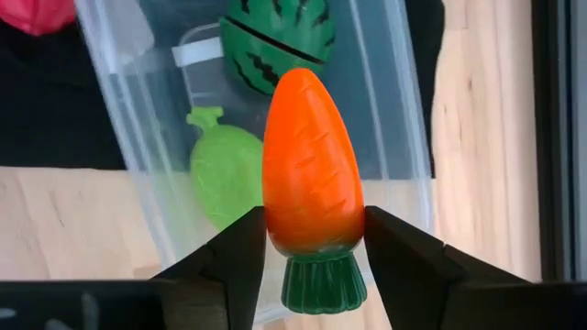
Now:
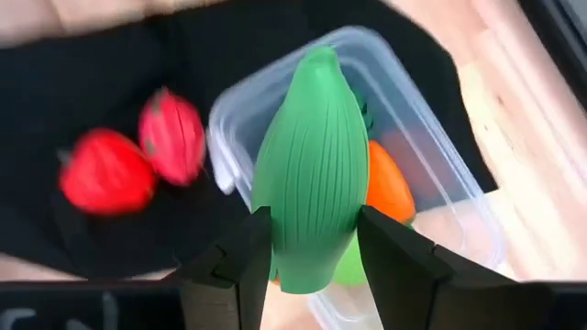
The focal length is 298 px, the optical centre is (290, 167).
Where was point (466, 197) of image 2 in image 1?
[410, 177]
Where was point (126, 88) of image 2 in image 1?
out of view
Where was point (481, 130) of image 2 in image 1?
[440, 111]
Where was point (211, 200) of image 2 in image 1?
[79, 84]
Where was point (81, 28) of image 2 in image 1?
out of view
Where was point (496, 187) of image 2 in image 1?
[432, 176]
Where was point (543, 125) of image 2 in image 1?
[497, 126]
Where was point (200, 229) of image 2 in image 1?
[52, 120]
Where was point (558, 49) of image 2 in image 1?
[542, 50]
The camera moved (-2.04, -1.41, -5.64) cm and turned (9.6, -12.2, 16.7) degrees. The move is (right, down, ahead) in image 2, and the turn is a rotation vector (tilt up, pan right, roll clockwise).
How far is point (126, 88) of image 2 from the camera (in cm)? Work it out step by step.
In image 1: out of view, so can't triangulate
Estimated depth ~ 25.0 cm
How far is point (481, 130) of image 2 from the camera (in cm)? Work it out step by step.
In image 1: (440, 111)
Lens distortion: small
Corrected for the turn = (440, 111) rotated by (-9.6, 12.2, -16.7) degrees = (504, 102)
Parallax in y = 102 - 130 = -28 px
Pixels from centre = 102 - 167 = -65 px
Depth = (focal length * move down - pixels from centre * move ahead) / parallax = (298 * (-1.41) - (-65) * (-5.64)) / (-28) = (-420.18 - 366.6) / (-28) = -786.78 / (-28) = 28.1 cm
